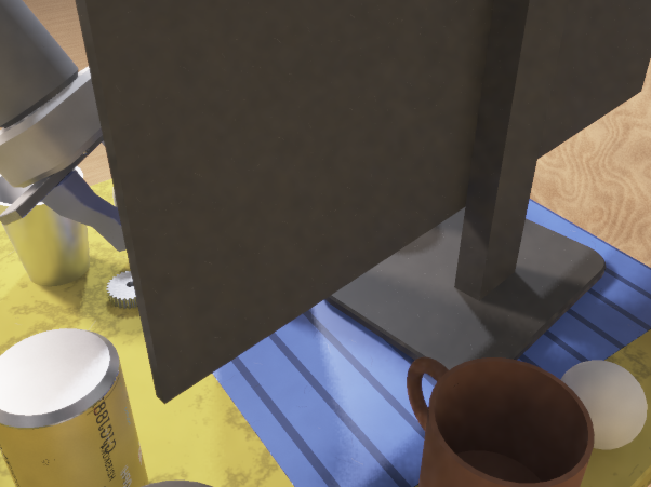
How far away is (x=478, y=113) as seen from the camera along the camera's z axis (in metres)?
0.47

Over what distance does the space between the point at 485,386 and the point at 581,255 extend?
25.0 cm

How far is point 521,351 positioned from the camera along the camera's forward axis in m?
0.51

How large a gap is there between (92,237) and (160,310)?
34.5cm

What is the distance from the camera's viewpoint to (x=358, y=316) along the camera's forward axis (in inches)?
21.18

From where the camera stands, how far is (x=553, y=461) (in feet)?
1.32

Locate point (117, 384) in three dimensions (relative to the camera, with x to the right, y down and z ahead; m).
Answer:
(-0.105, 0.071, 0.345)

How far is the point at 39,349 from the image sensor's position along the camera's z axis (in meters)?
0.35

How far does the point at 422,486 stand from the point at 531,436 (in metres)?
0.08

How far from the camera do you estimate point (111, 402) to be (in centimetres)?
34.1

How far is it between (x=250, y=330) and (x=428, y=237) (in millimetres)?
278

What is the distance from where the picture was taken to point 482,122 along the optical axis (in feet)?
1.54

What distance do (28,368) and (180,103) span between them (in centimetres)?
16.0

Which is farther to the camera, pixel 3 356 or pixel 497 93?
pixel 497 93

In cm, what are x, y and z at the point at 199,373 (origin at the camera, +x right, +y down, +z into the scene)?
(-6.9, 7.1, 37.3)

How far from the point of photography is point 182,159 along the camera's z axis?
0.983 ft

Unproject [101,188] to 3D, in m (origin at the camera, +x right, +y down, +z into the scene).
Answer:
(-0.238, -0.059, 0.715)

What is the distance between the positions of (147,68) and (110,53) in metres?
0.02

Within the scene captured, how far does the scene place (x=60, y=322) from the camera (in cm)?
54.8
